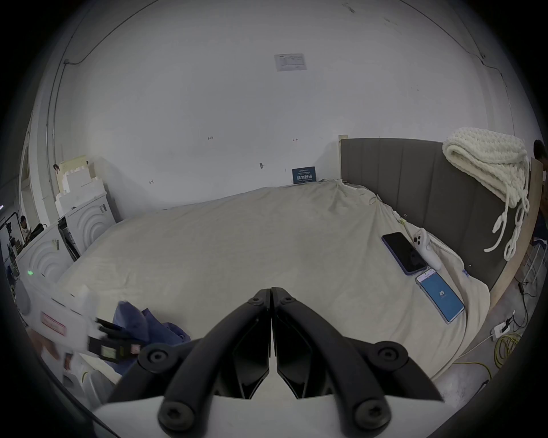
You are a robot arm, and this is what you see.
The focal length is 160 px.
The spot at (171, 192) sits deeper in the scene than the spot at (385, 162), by 24.9 inches.
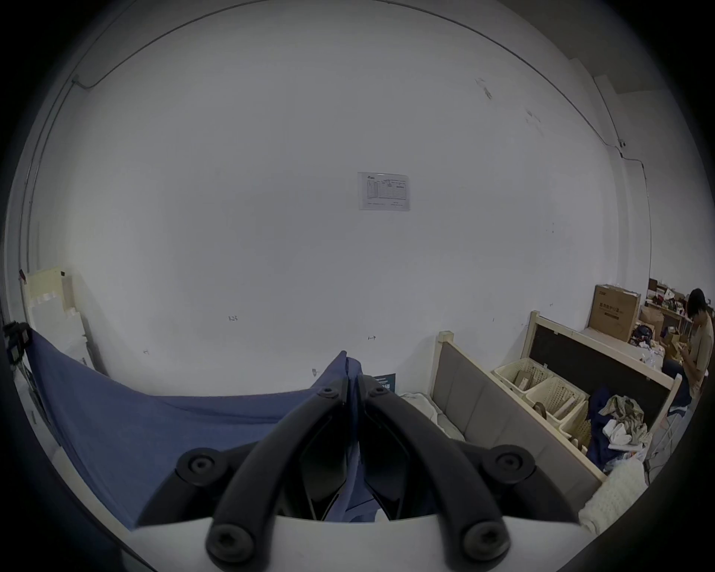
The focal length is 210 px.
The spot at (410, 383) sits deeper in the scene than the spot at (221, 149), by 14.8 inches.
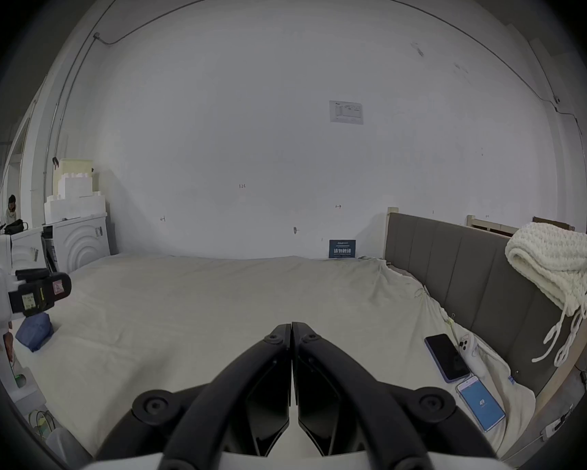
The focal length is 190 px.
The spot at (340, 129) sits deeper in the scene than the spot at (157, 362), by 30.7 inches.
